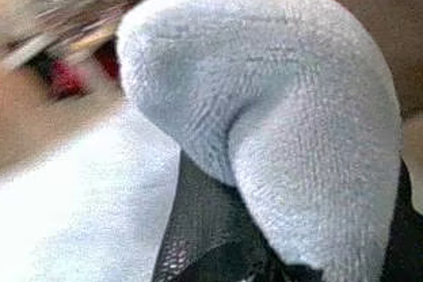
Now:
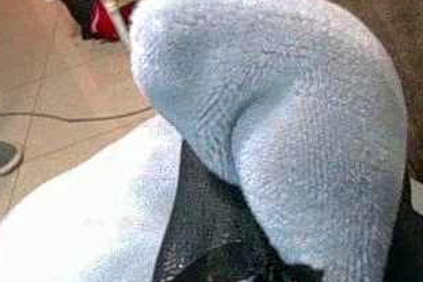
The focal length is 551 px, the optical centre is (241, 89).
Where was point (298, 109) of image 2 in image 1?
moved
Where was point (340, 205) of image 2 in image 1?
moved
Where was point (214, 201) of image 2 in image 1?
on the gripper
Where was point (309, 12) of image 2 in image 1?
on the gripper
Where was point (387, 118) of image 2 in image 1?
on the gripper
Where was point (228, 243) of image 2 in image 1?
on the gripper
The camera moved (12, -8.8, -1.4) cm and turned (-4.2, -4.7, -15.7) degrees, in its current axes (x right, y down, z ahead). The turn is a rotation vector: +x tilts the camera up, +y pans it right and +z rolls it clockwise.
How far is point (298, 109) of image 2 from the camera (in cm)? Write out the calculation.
Match in image 1: it moved, so can't triangulate
Depth by eye ≈ 6.0 cm
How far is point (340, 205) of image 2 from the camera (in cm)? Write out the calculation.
Match in image 1: it moved, so can't triangulate
Depth by eye ≈ 5.9 cm
